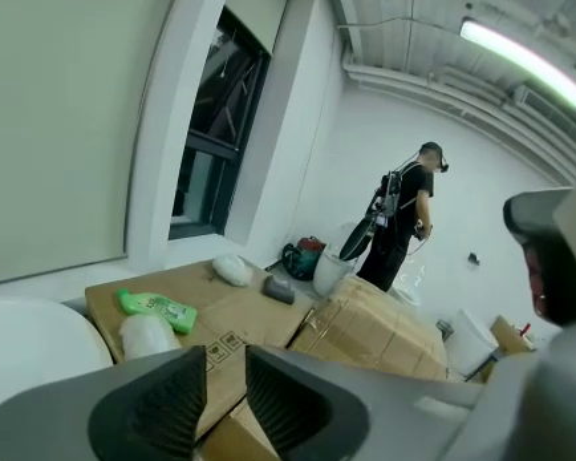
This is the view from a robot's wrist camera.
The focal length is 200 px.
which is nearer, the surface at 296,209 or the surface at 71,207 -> The surface at 71,207.
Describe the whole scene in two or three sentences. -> A gripper with two dark, ridged fingers is in front of some cardboard boxes in a white room with a window. A bottle, two whitish bundles and a dark object lie on top of a box. In the background, someone in dark clothes and a cap stands wearing gear on their back, under exposed ceiling pipes.
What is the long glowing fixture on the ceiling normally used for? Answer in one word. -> Lighting
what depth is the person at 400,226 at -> ~1430 mm.
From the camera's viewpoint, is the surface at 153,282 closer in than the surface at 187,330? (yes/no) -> No.
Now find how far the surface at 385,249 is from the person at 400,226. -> ~195 mm.
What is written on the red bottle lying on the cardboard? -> The bottle is green, not red.
